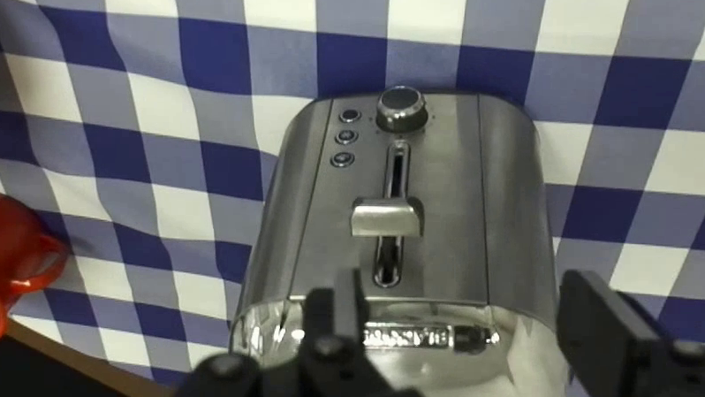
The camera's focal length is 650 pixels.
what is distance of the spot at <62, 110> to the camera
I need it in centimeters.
~43.2 centimetres
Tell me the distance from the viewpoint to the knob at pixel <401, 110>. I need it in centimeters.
~32.1 centimetres
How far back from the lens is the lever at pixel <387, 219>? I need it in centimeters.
~25.7 centimetres
